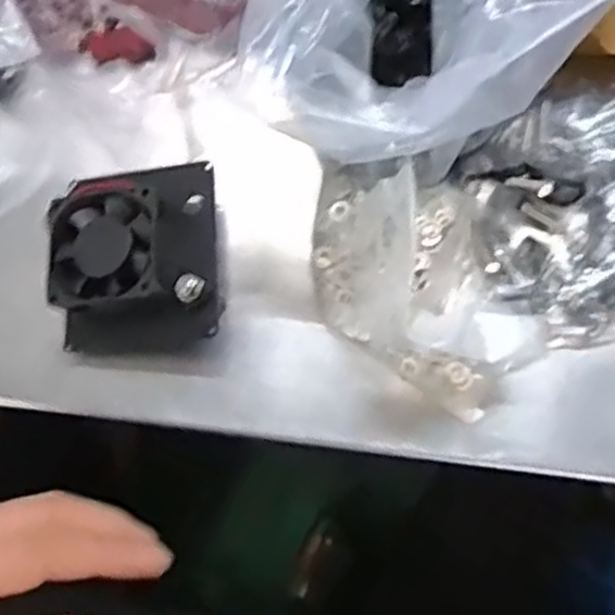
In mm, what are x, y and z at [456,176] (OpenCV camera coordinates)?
(86, -76, 431)

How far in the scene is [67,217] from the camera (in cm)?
40.8

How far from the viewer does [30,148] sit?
39.8cm

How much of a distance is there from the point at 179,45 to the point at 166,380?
20.0cm

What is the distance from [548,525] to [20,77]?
529 millimetres

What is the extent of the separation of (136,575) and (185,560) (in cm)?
88.1

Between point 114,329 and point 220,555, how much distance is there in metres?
0.84

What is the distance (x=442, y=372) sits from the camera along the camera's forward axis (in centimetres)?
42.2

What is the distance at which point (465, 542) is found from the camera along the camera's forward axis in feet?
2.13

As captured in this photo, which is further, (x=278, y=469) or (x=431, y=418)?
(x=278, y=469)

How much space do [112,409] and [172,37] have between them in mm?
221

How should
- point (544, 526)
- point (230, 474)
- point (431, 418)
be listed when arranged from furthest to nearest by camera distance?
1. point (230, 474)
2. point (544, 526)
3. point (431, 418)

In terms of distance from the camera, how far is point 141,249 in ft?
1.29

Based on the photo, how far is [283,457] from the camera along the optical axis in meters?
1.21

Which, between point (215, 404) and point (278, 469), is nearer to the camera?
point (215, 404)

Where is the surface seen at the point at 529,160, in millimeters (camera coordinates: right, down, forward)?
(126, -84, 423)

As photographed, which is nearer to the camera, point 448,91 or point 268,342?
point 448,91

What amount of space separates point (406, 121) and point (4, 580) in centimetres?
24.3

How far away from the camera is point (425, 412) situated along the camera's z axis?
42.3cm

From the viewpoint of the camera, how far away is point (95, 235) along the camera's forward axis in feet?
1.32

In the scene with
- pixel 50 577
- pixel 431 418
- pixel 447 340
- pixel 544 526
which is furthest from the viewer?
pixel 544 526

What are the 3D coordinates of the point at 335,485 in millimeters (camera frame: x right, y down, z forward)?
(46, 289, 1283)

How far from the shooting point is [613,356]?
1.444ft
